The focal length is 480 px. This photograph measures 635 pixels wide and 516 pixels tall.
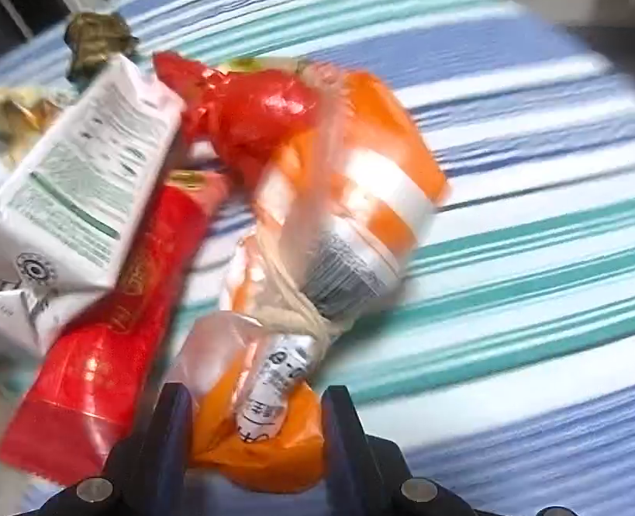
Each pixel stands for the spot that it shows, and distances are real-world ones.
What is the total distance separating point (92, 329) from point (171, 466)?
2.02 inches

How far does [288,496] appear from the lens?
11.6cm

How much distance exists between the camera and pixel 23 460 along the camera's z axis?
0.101m

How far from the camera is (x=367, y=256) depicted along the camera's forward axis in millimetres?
111

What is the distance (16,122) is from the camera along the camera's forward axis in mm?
195

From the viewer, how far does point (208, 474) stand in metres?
0.123

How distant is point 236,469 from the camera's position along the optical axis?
4.27 inches

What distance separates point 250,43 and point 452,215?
0.167 meters

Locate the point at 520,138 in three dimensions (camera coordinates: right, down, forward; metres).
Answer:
(0.081, -0.047, 0.172)

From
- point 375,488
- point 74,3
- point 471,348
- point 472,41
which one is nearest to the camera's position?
point 375,488

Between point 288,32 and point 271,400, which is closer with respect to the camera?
point 271,400

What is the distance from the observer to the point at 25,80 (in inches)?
12.64

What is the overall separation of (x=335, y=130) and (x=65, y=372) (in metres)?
0.096

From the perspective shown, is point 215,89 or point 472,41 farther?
point 472,41

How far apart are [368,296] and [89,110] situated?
0.349 feet

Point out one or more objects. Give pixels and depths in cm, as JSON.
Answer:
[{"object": "red packet", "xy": [118, 338], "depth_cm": 12.1}, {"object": "carton", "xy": [79, 206], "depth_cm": 11.8}, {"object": "orange plastic wrapper", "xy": [335, 214], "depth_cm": 11.2}]

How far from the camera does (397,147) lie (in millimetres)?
120

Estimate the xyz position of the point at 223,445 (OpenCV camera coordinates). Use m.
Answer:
(-0.022, 0.046, 0.110)
